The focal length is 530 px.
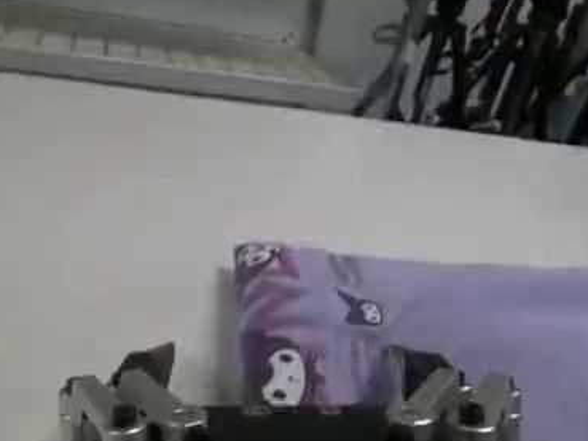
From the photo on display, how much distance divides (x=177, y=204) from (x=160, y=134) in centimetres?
13.0

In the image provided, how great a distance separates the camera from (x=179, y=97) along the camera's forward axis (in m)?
0.568

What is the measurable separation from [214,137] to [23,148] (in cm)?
17.0

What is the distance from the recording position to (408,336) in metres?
0.268

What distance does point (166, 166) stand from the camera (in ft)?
1.337

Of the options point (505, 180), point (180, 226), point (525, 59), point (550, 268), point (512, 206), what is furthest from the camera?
point (525, 59)

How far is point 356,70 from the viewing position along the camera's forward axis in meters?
1.372

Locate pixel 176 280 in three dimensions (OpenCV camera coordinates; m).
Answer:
(-0.064, 0.033, 0.280)

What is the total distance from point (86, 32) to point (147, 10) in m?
0.238

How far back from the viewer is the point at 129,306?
25.4 centimetres

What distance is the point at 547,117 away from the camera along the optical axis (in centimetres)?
151.6

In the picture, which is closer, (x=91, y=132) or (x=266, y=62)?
(x=91, y=132)

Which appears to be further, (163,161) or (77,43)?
(77,43)

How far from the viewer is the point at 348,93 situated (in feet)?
3.403

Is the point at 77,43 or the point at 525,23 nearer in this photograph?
the point at 77,43

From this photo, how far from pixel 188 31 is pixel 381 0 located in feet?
1.567

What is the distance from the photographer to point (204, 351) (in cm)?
23.9

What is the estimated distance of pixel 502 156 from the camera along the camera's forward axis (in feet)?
2.106

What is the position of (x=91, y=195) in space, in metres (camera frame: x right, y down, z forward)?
(-0.135, -0.017, 0.340)

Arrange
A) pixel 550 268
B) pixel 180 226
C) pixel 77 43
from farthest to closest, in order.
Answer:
pixel 77 43 > pixel 550 268 > pixel 180 226

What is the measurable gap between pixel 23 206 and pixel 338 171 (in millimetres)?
270

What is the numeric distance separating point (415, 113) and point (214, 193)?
0.953 m

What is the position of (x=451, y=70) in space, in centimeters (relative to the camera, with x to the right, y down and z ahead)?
(34.0, -32.6, 118.1)
